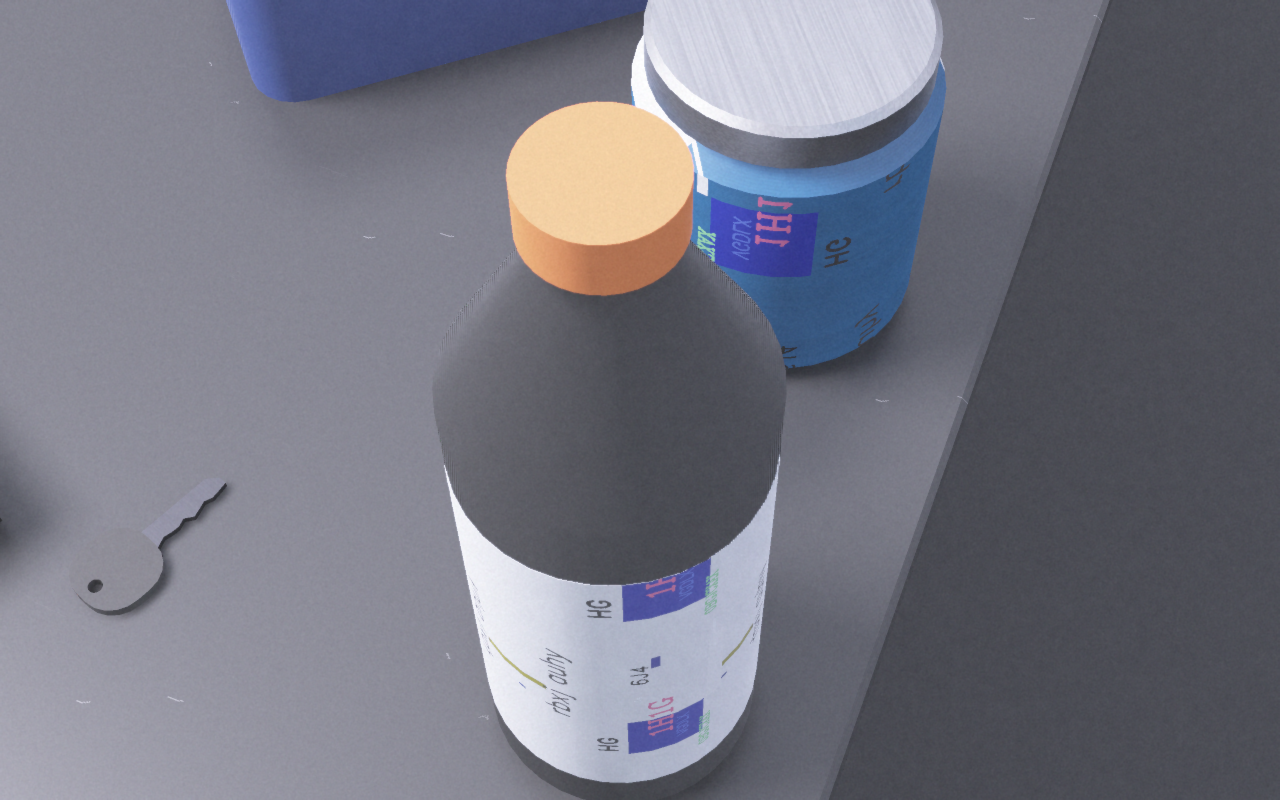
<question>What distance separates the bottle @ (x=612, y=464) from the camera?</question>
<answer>Around 0.298 m.</answer>
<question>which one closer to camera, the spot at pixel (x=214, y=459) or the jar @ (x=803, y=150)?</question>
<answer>The jar @ (x=803, y=150).</answer>
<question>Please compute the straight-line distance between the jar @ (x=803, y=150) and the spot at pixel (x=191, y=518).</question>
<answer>Around 0.192 m.</answer>
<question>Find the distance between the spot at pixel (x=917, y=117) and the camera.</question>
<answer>Around 0.425 m.</answer>
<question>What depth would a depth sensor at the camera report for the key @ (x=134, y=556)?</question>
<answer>Around 0.456 m.</answer>
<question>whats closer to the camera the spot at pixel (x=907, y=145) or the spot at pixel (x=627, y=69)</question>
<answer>The spot at pixel (x=907, y=145).</answer>
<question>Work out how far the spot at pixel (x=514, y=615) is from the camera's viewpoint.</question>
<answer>Around 0.347 m.</answer>
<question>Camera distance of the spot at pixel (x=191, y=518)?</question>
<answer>Around 0.464 m.</answer>
